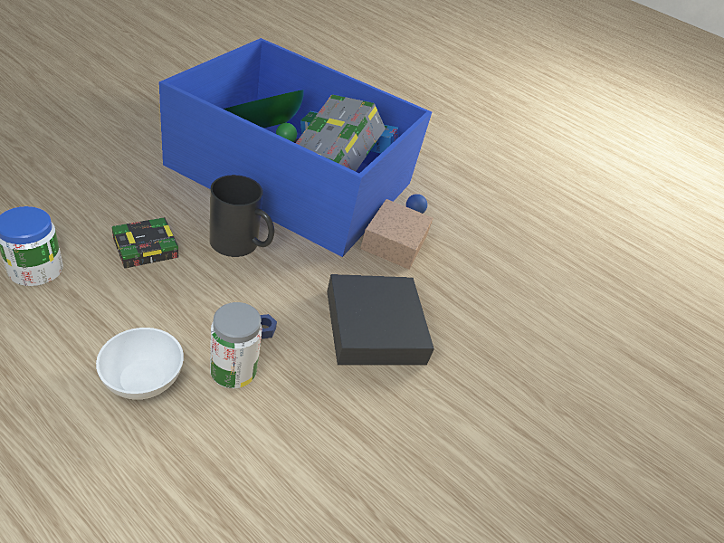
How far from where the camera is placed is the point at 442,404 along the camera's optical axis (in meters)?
0.81

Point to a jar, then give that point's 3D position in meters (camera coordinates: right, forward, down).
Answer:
(234, 345), at (-0.157, 0.693, 0.091)

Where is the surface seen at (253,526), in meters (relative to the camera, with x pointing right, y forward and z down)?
(-0.122, 0.636, 0.288)

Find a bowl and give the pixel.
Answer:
(270,109)

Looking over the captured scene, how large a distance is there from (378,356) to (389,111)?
1.760 ft

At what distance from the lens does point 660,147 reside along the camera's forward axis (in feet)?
5.22

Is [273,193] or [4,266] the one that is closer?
[4,266]

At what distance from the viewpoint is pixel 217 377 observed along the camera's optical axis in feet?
2.44

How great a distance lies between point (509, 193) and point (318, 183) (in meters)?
0.52

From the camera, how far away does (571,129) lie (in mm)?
1559

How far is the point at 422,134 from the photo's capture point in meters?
1.10

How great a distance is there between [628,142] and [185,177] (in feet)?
3.97

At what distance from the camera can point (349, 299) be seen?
2.835 feet

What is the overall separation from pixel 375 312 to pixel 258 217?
24.8 cm

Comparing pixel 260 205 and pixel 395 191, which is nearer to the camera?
pixel 260 205

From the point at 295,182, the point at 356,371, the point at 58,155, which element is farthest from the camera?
the point at 58,155

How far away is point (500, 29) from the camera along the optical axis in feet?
6.74

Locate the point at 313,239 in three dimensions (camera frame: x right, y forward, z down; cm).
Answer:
(-8.6, 100.1, -5.7)

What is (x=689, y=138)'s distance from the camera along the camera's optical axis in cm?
168.3
